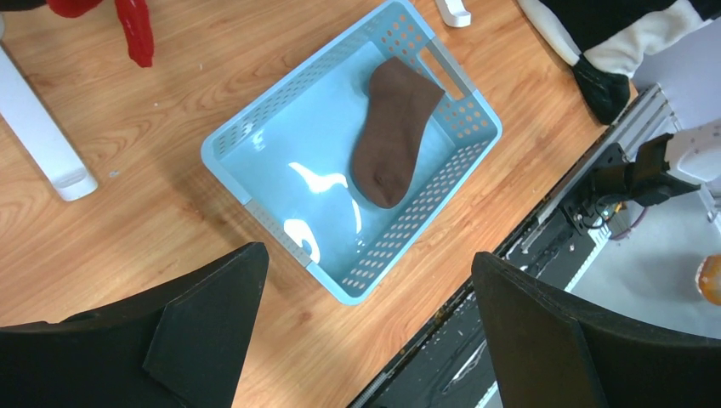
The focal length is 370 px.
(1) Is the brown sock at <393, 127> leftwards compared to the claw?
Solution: no
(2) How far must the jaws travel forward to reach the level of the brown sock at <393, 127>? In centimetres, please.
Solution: roughly 29.4 centimeters
